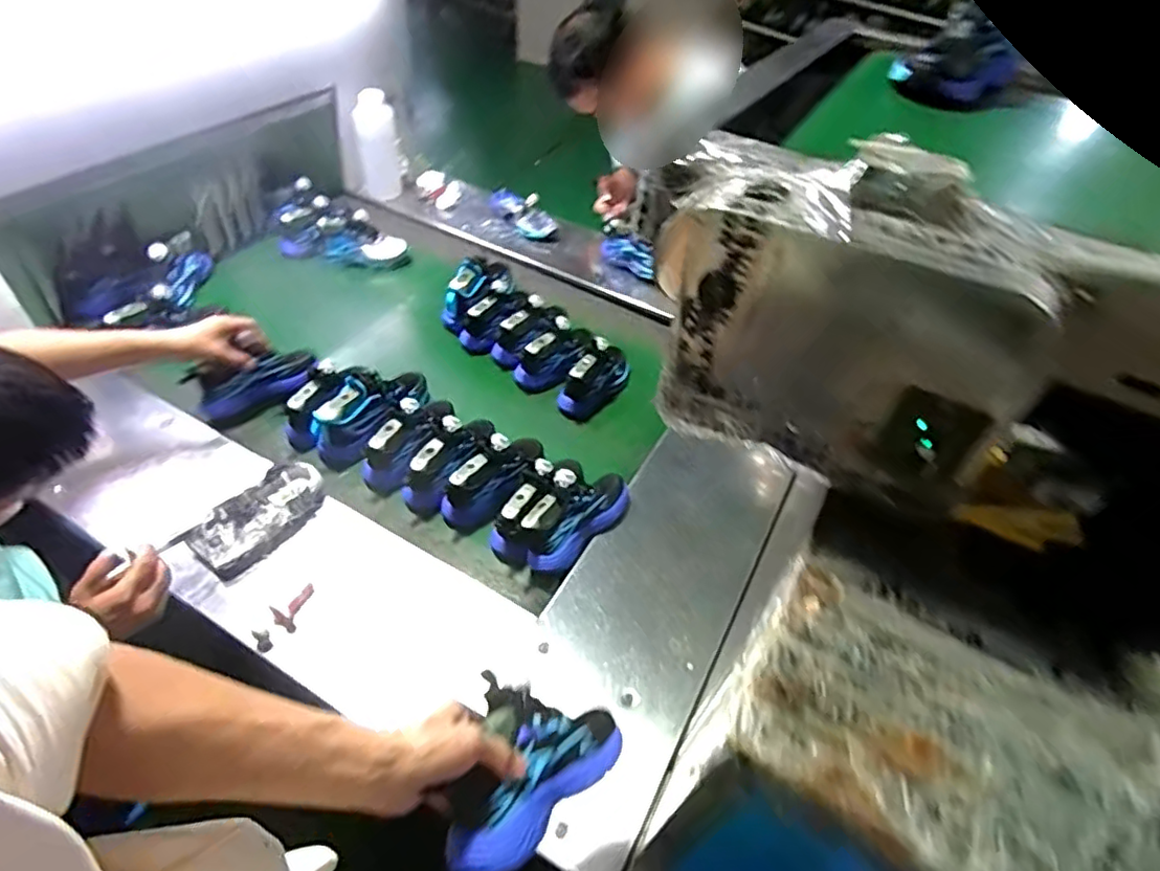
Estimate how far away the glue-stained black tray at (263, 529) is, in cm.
94.1
